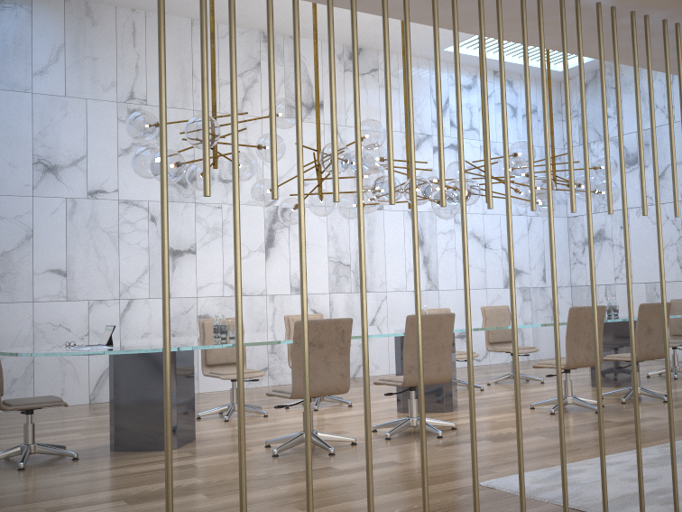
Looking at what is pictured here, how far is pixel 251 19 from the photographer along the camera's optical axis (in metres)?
10.9

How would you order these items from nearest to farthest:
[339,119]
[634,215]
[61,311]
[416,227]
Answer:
[416,227]
[61,311]
[339,119]
[634,215]

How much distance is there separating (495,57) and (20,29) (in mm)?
7160

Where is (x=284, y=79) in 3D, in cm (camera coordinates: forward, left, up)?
(1155, 81, 254)

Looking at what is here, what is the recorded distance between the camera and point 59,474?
18.6 feet

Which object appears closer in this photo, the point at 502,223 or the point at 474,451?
the point at 474,451

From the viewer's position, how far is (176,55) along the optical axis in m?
10.7

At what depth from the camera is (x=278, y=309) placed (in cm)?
1125

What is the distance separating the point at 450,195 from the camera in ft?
24.7

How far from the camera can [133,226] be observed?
1031cm

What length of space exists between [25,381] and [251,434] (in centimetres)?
385

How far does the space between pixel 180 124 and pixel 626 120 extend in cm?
733

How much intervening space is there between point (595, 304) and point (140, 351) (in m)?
3.40

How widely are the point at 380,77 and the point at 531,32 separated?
839 cm

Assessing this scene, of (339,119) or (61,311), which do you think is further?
(339,119)

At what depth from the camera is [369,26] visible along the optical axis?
37.1 ft

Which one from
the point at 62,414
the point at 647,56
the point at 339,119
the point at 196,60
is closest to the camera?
the point at 647,56

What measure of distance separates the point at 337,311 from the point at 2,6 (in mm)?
5844

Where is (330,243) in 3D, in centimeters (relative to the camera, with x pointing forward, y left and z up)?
(1174, 15, 19)

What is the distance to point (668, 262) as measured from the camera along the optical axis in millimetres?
12417

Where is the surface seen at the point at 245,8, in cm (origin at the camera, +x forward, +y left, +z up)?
(1053, 124, 324)

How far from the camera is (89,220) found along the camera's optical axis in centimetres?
1004

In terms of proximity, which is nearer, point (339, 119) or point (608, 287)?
point (339, 119)
